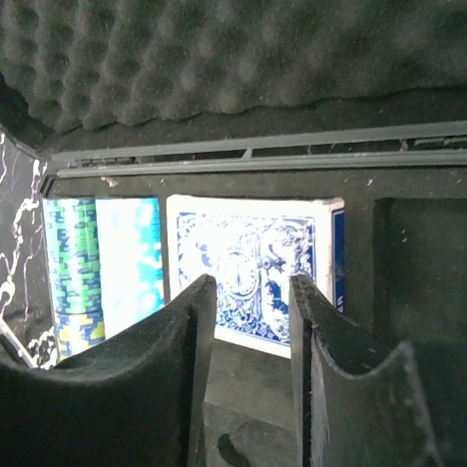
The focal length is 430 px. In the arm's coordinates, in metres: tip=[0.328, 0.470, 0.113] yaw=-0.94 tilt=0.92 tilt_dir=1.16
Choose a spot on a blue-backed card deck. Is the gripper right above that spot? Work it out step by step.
Blue-backed card deck: at (251, 241)
Going straight down, the gripper lands at: (294, 267)
Offset right in the image ≈ -0.021 m
Offset up in the image ≈ 0.009 m
Image right, in the arm's axes = (cos(yaw), sin(yaw)) = (cos(-0.94), sin(-0.94)) = (0.590, -0.808)
Image up, in the arm's axes = (-sin(yaw), cos(yaw)) = (0.808, 0.590)
Move = offset right × image right + offset up × image up = -0.021 × (0.590, -0.808) + 0.009 × (0.808, 0.590) = (-0.005, 0.022) m
New position = tip + move = (0.328, 0.470) + (-0.005, 0.022) = (0.323, 0.492) m
Distance to move = √((-0.005)² + 0.022²) = 0.023 m
Lined up (within 0.02 m)? 0.023 ≥ 0.02, so no
